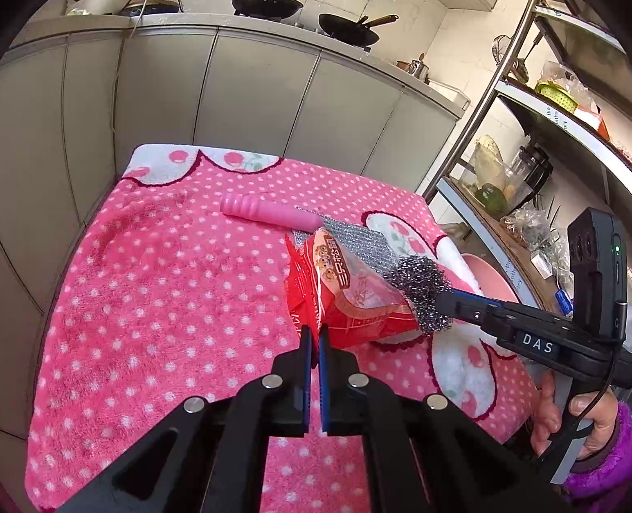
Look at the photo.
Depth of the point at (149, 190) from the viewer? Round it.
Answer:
0.24 m
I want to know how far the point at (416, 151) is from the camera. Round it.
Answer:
1.14 m
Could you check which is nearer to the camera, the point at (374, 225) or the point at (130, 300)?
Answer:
the point at (130, 300)
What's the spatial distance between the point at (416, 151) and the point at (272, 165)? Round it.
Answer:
1.05 m
